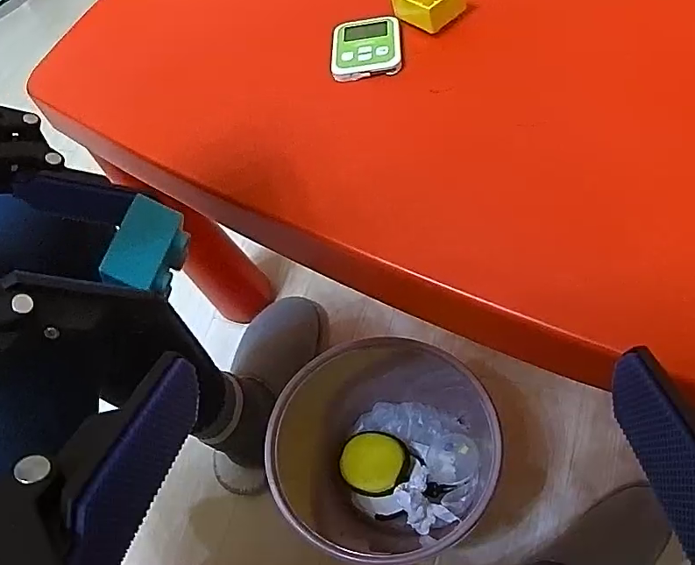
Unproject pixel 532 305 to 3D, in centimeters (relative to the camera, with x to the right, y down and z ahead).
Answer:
(7.3, 1.0, 20.6)

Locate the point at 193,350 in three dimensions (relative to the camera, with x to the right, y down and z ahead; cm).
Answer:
(-14.5, 6.6, 49.2)

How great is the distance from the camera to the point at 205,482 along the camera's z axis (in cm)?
69.0

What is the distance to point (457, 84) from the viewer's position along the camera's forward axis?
0.266 metres

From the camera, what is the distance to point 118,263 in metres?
0.167

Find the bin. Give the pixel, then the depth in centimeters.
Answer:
[289, 455], 51.4 centimeters

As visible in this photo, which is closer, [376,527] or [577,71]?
[577,71]

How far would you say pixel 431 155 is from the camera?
250 mm

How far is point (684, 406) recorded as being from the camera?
85 mm

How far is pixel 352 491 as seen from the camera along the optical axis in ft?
1.921

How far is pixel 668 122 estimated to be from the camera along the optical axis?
22.4 cm

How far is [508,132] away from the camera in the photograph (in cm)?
24.4

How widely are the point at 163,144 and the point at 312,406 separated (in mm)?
336

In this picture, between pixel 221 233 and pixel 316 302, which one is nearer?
pixel 221 233

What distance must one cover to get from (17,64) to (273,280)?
4.429ft

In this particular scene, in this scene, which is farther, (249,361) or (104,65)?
(249,361)

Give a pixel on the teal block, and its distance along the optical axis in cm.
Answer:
(140, 250), 17.1 cm

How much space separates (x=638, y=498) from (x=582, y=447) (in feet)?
0.326

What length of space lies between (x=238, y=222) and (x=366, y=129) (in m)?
0.085
